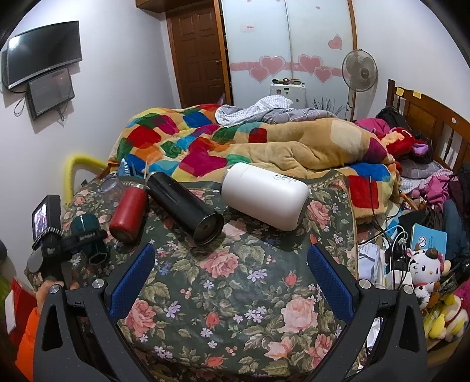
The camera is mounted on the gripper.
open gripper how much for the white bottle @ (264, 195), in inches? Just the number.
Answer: 3.2
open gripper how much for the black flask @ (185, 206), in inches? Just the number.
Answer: 2.2
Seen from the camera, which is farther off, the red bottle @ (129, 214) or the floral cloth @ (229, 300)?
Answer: red bottle
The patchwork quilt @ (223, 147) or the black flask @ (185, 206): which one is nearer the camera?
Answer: black flask
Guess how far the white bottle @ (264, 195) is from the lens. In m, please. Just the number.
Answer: 0.269
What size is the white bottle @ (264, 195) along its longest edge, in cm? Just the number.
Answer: 14.0
